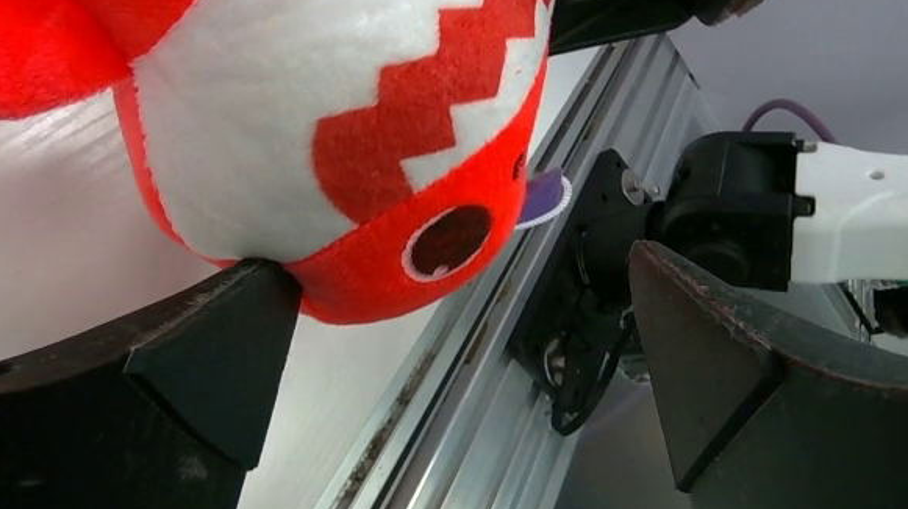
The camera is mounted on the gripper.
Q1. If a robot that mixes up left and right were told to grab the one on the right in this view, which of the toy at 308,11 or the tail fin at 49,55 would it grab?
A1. the tail fin

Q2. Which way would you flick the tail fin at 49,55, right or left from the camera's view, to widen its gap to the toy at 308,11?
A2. left

